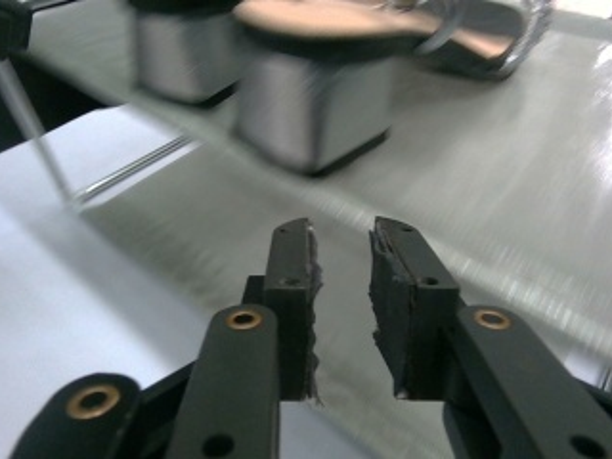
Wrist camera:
[INFO] the point at (264, 310)/the point at (123, 207) closer to camera: The point at (264, 310).
[INFO] the point at (75, 213) depth (from camera): 424 millimeters.
[INFO] the point at (477, 396) depth (from camera): 67 millimeters.
[INFO] depth order the point at (148, 327) vs the point at (27, 218) - farther: The point at (27, 218).
[INFO] the point at (43, 280) distance from lens: 366 millimeters.
[INFO] distance between the point at (477, 396) and the point at (27, 218): 473 millimeters.
[INFO] range the point at (75, 213) to the point at (43, 280): 84 millimeters.
